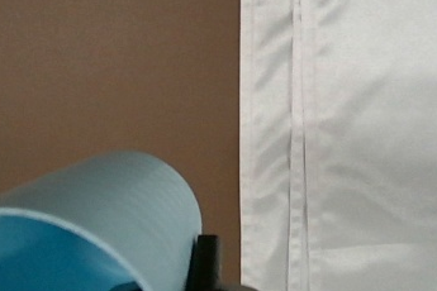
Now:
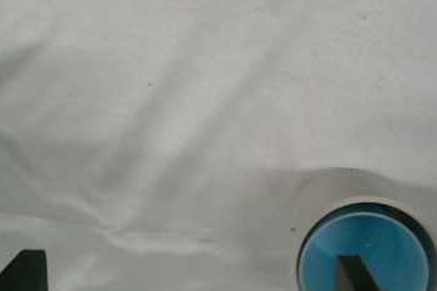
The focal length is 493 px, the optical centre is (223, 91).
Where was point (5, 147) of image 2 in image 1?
[362, 181]
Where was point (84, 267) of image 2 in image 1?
out of view
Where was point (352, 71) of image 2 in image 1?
out of view
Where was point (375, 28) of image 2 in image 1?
out of view
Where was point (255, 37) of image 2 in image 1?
out of view
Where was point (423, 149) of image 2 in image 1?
out of view
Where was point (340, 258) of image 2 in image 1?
on the gripper
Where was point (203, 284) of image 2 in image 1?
out of view
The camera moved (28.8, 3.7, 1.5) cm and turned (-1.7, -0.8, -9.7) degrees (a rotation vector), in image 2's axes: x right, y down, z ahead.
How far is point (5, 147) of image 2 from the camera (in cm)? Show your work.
Match in image 1: (362, 181)
Lens distortion: small
Without the rotation = (362, 181) rotated by (1.7, 0.8, 9.7) degrees = (353, 189)
Parallax in x = 353 - 5 = 348 px
Pixels from centre = 353 - 223 = 130 px
Depth = (focal length * move right - pixels from centre * move ahead) / parallax = (493 * 28.8 - 130 * 1.5) / 348 = (14198.4 - 195) / 348 = 14003.4 / 348 = 40.2 cm
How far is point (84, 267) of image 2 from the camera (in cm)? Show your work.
Match in image 1: out of view, so can't triangulate
Estimated depth ~ 40.2 cm
